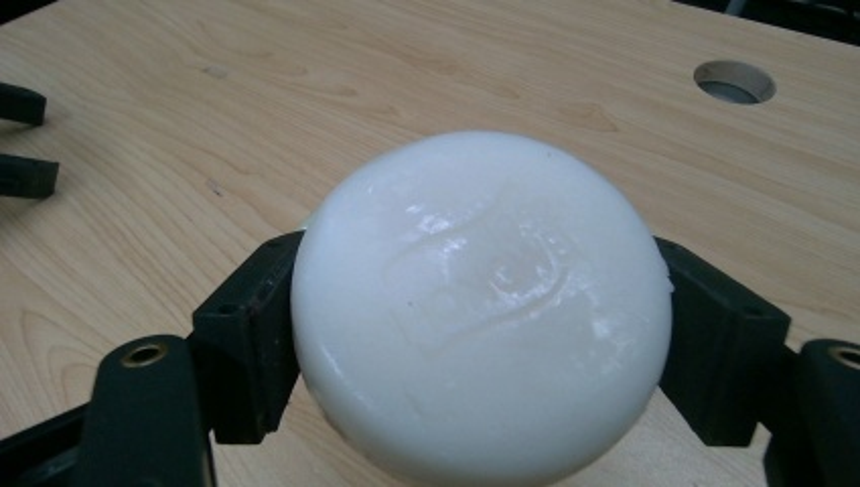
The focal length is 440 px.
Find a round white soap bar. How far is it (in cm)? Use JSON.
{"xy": [481, 289], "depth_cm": 6.9}
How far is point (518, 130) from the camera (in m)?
0.28
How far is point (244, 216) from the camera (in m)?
0.25
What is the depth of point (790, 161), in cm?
25.0
